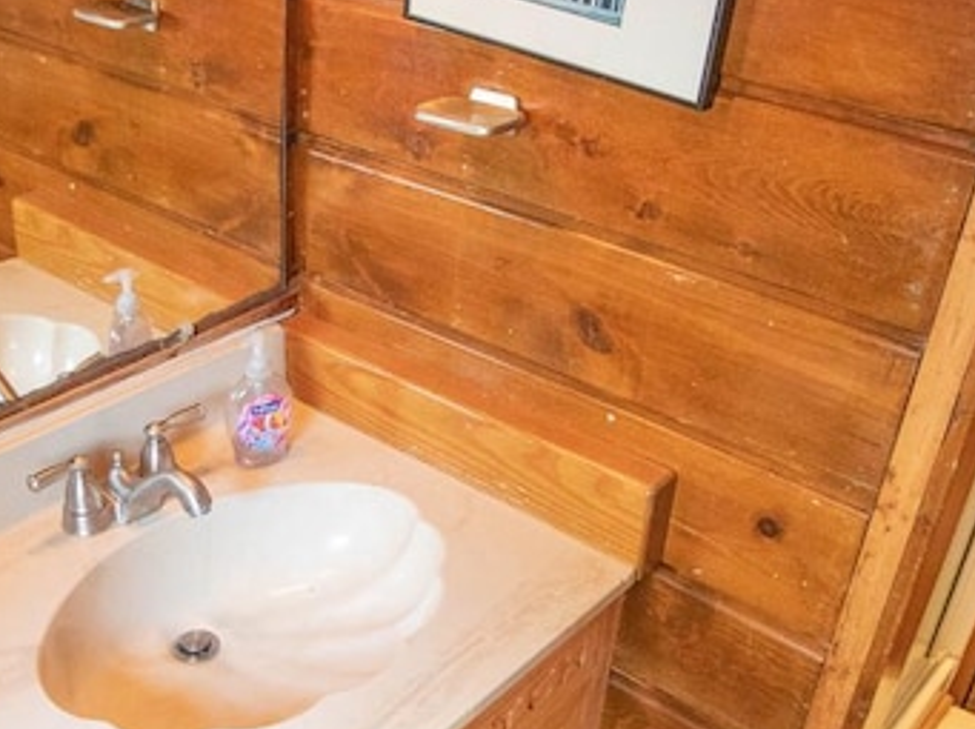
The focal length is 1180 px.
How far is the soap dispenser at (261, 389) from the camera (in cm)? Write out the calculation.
Endpoints: (261, 329), (261, 467)
Actual size ≈ 17.2 cm
Apparent size = 467 − 329 = 138 px
Depth = focal length × actual size ÷ apparent size = 1180 × 17.2 ÷ 138 = 147.1 cm
